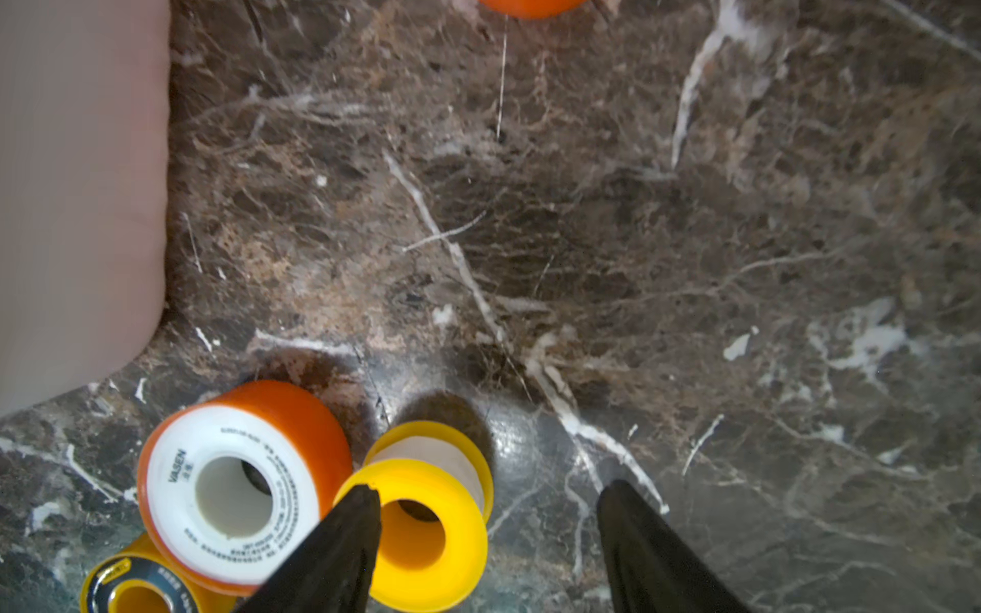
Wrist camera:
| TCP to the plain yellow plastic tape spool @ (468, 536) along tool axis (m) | 0.011 |
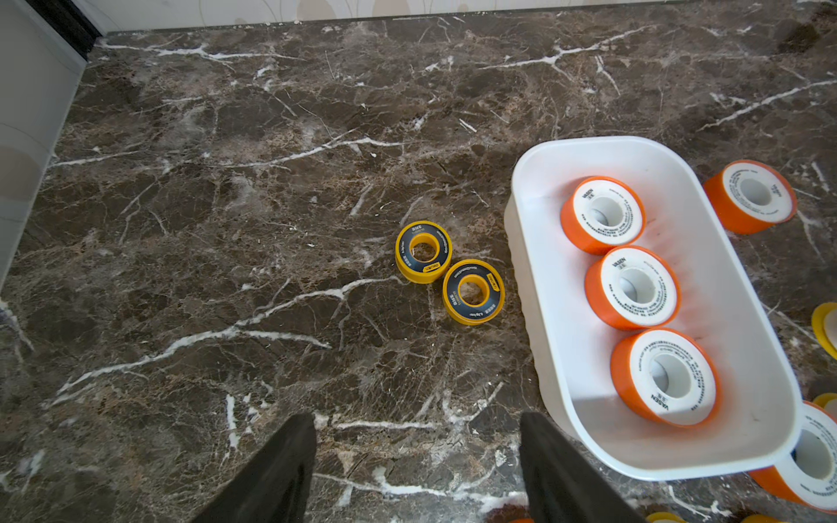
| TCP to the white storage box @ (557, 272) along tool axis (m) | 0.190 |
